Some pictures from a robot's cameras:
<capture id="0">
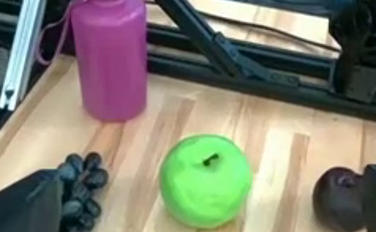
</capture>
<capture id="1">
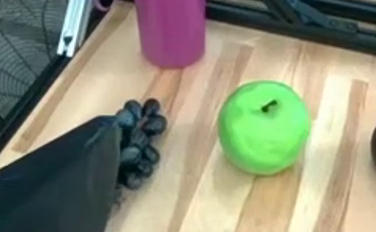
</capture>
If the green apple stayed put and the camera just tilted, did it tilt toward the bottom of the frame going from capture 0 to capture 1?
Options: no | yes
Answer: yes
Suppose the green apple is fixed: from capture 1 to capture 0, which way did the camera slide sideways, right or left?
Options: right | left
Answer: right
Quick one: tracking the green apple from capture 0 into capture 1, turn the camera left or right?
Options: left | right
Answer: right
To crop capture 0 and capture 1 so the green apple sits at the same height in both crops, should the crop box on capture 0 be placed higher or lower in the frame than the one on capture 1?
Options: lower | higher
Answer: lower
